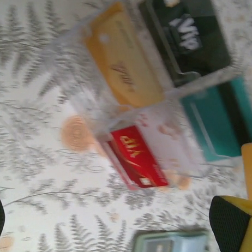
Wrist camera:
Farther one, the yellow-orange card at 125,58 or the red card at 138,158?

The red card.

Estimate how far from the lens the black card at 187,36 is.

7.4 in.

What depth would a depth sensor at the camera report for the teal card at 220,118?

8.3 in.

